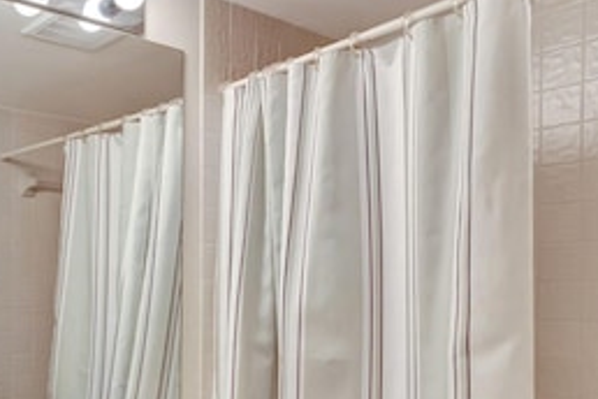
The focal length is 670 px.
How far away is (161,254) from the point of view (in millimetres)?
2035

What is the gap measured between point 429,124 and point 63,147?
0.95 metres

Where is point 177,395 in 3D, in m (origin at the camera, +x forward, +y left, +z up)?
(2.04, 0.38, -0.61)

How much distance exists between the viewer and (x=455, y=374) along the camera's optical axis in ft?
4.74

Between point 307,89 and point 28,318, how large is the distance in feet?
3.13

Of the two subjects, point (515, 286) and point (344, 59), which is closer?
point (515, 286)

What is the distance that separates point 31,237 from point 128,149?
427 mm

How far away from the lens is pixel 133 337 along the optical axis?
1.94 meters

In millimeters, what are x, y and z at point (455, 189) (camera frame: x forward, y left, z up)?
(1543, -305, 14)

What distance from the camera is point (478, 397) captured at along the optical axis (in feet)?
4.66

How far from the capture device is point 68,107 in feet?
6.06

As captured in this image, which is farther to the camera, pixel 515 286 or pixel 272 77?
pixel 272 77

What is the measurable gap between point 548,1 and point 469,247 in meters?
1.18

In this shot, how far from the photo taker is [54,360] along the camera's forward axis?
1.73 m

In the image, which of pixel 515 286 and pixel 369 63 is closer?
pixel 515 286

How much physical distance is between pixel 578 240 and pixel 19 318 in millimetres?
1585

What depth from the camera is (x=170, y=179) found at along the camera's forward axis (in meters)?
2.08

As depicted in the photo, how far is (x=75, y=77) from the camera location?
6.17 feet

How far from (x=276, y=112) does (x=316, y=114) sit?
17 centimetres

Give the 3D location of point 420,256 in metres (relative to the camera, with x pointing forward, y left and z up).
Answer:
(1.57, -0.25, -0.13)

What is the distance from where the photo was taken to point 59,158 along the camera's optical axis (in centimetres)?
180
